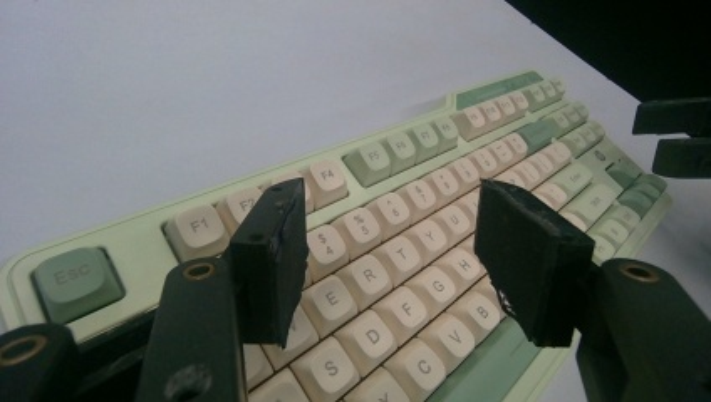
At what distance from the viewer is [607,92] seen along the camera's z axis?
0.42 metres

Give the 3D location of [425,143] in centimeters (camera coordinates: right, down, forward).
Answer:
(3.7, -3.1, 19.3)

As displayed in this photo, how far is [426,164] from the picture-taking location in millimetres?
195

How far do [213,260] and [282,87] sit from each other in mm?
193

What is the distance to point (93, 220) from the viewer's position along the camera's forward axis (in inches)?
6.09

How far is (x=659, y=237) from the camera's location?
28.4 cm

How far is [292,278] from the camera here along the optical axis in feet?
0.28

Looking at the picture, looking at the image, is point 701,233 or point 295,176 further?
point 701,233

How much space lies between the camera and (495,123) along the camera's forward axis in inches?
9.24

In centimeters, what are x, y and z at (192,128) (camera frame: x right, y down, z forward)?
(-9.0, -4.1, 20.1)

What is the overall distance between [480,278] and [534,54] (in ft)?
1.17

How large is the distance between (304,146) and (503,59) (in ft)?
0.90

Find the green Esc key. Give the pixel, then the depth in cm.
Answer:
(76, 280), 10.4 cm

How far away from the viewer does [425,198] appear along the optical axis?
17.3 centimetres

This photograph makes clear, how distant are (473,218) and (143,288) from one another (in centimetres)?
14.4

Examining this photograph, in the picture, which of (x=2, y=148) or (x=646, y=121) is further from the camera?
(x=646, y=121)

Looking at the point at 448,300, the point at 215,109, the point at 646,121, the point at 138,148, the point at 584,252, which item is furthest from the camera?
the point at 646,121

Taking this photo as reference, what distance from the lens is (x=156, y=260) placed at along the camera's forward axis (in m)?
0.12
